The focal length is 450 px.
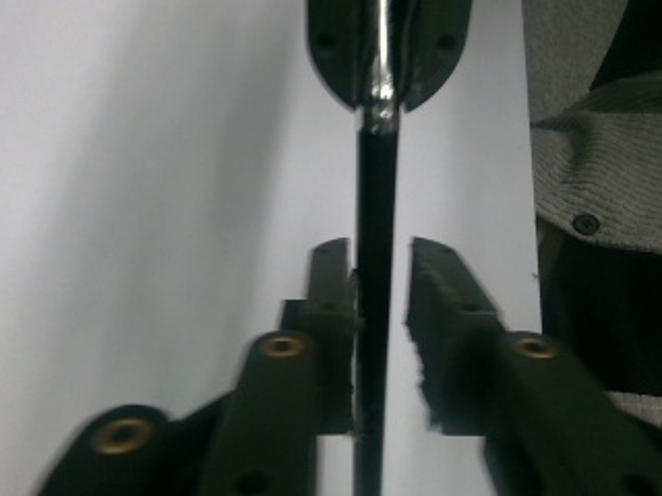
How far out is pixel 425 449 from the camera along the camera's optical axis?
167mm

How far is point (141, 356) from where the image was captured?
0.586 feet

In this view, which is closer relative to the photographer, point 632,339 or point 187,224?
point 187,224

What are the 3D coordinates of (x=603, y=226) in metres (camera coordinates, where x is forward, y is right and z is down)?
(0.267, 0.165, -0.013)

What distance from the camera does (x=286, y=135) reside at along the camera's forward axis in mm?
215

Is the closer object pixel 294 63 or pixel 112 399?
pixel 112 399

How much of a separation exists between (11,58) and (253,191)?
0.147 meters

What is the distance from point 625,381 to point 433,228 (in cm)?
13.5

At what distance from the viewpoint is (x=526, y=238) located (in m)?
0.198

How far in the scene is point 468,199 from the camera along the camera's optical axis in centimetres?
20.5

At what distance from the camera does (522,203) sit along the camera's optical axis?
8.03 inches

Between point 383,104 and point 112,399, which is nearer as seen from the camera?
point 383,104

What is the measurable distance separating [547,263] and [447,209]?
110mm

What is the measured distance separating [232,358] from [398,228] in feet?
0.292

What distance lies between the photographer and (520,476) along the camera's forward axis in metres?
0.063

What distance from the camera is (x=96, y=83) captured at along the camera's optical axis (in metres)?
0.225

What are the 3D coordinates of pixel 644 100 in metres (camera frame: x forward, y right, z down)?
(0.328, 0.235, -0.111)

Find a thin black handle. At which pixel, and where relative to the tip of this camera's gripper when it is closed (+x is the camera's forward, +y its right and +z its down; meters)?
[377,207], offset (-0.033, -0.004, -0.015)
